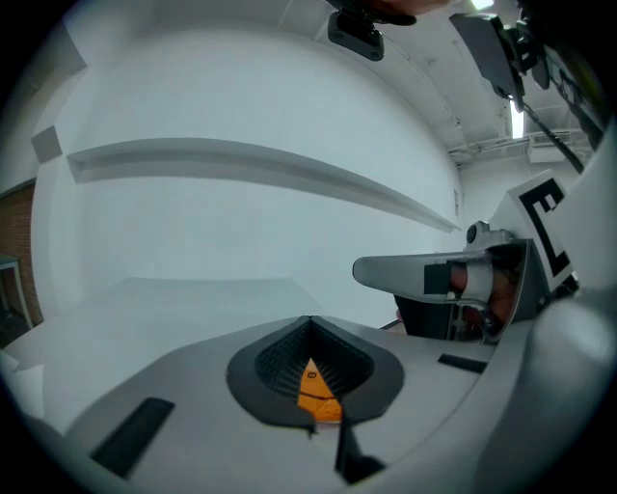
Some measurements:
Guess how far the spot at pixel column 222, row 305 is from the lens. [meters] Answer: Maybe 0.487 m.
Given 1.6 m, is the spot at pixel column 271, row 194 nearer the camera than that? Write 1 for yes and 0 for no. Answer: 1
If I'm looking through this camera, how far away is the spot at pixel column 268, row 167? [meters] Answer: 0.805 m, roughly.
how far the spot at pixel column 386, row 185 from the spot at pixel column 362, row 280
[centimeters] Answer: Around 118.2 cm.
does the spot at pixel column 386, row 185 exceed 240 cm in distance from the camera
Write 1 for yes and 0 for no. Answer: 0
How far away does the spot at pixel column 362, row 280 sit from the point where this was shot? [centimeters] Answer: The depth is 12.0 cm.
